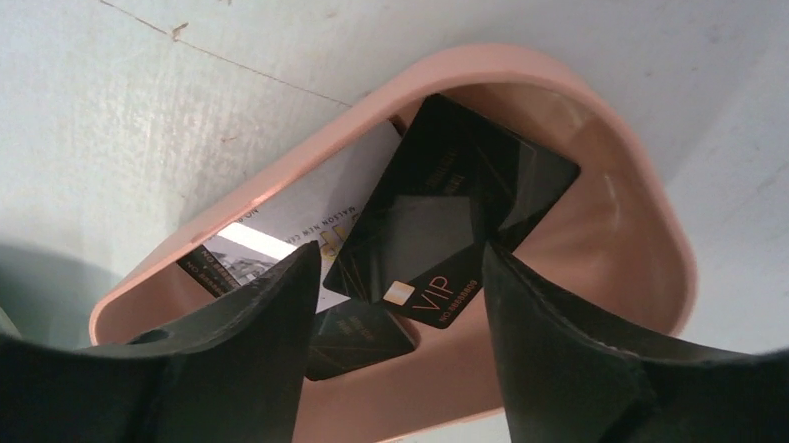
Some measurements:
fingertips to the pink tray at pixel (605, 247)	6.8 centimeters.
